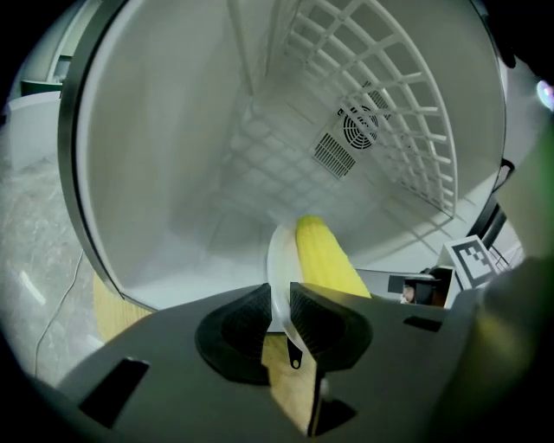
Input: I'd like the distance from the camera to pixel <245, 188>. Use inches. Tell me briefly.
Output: Along the camera's viewing axis, pixel <245, 188> is 9.3 inches out.
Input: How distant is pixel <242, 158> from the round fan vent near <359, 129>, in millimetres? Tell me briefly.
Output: The estimated distance from pixel <242, 158> to the round fan vent near <359, 129> is 214 millimetres.
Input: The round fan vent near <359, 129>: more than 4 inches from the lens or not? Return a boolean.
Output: true
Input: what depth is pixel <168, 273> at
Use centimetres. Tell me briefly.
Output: Pixel <168, 273> is at a depth of 9.0 centimetres.
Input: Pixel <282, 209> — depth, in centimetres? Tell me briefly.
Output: Pixel <282, 209> sits 26.9 centimetres from the camera.
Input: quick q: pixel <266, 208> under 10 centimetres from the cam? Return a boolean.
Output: false
